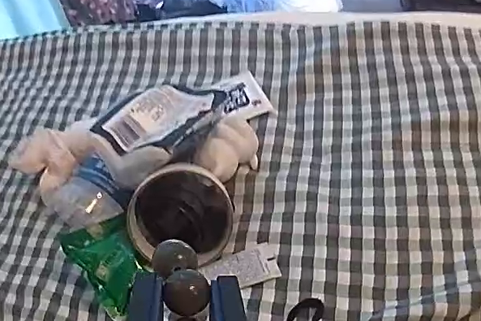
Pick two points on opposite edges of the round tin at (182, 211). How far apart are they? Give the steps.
Real span ~ 8.5 cm
Edge pixels: (126, 207), (236, 216)
Span in pixels = sqrt((236 - 126)**2 + (216 - 207)**2) = 110 px
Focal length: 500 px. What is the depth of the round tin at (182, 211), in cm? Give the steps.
Depth = focal length * real span / span in pixels = 500 * 8.5 / 110 = 38.6 cm
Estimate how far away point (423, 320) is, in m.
0.303
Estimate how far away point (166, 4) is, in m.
1.842
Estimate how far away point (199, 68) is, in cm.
54.7
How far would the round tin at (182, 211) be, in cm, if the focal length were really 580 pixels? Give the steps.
Depth = focal length * real span / span in pixels = 580 * 8.5 / 110 = 44.8 cm
